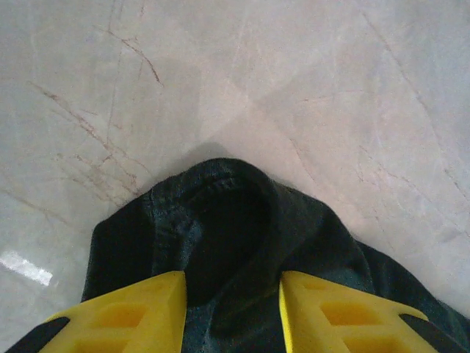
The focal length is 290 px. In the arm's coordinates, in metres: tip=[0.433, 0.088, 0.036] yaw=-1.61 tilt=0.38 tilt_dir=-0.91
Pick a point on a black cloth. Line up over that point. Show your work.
Black cloth: pixel (221, 223)
Where the gripper would land: (233, 286)
Error right in the image ≈ -0.004 m
Error up in the image ≈ 0.022 m
Image right, in the arm's axes = (cos(yaw), sin(yaw)) = (cos(-1.61), sin(-1.61)) = (-0.039, -0.999)
Image up, in the arm's axes = (-sin(yaw), cos(yaw)) = (0.999, -0.039)
Move = error right × image right + error up × image up = -0.004 × (-0.039, -0.999) + 0.022 × (0.999, -0.039) = (0.022, 0.003) m
New position = tip + move = (0.433, 0.088) + (0.022, 0.003) = (0.455, 0.091) m
Distance to move = √(0.022² + 0.003²) = 0.022 m
Lined up already (within 0.02 m)? 0.022 ≥ 0.02, so no
